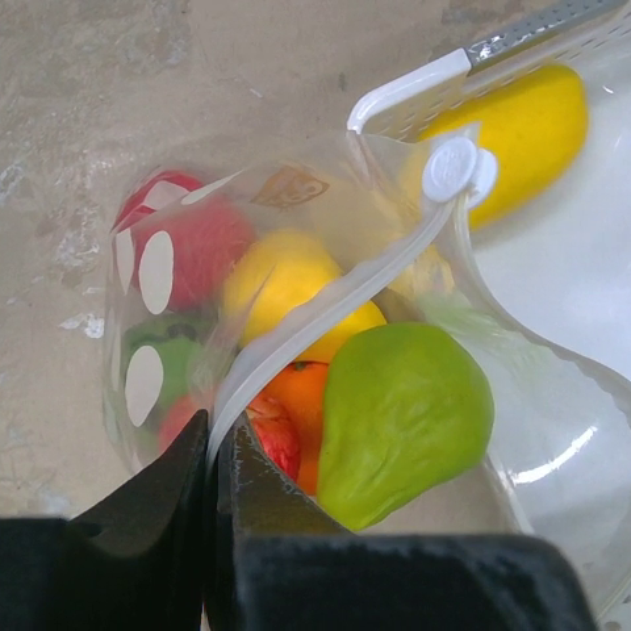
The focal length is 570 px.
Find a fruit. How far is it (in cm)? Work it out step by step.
Location: (408, 388)
Edge pixels: (321, 455), (476, 364)
Size in the image = sqrt((476 - 321)^2 + (455 - 364)^2) = 180 px
Physical size ≈ 7.4 cm
Distance from the camera = focal length * physical size / size in the image = 570 * 7.4 / 180 = 23.4 cm
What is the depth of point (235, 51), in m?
0.352
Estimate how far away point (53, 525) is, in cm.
3.3
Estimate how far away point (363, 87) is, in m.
0.345
